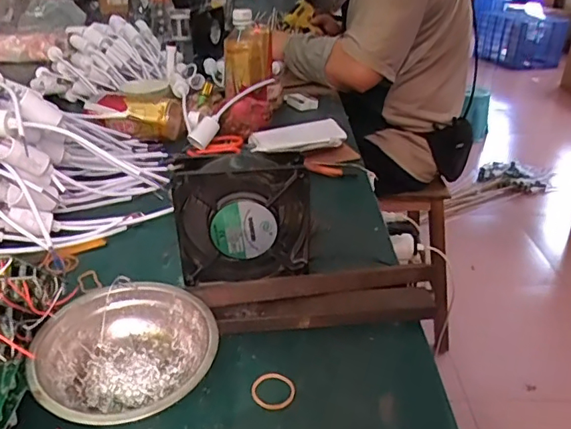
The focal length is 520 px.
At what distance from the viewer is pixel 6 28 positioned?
131.6 cm

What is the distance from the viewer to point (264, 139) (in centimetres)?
73.8

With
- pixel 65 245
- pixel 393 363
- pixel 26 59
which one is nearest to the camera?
pixel 393 363

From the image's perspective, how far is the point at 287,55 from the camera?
3.768ft

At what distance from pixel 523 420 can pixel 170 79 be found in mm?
1139

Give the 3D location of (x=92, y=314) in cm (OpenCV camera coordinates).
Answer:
(-15.3, 8.0, 41.1)

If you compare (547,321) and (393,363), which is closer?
(393,363)

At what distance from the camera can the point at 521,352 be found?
146.6 cm

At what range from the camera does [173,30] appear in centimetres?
155.8

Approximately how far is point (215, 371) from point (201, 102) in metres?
0.56

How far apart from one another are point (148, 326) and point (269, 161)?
178 mm

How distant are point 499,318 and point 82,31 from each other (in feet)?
4.56

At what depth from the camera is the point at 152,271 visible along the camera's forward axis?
0.55 m

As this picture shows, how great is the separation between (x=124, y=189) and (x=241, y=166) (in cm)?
24.6

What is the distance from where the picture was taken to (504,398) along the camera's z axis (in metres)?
1.32

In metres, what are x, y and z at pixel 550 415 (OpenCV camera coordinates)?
(0.660, 0.499, 1.287)

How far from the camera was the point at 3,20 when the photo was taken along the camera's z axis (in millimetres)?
1308

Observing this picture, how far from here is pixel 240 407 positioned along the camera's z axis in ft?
1.22

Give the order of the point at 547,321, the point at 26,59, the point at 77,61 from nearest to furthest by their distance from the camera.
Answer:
the point at 77,61, the point at 26,59, the point at 547,321

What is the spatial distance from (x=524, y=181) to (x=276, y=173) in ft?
7.34

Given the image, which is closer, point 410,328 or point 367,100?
point 410,328

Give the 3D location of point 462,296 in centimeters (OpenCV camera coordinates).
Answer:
(57.7, 26.8, 168.8)

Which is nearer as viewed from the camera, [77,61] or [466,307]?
[77,61]
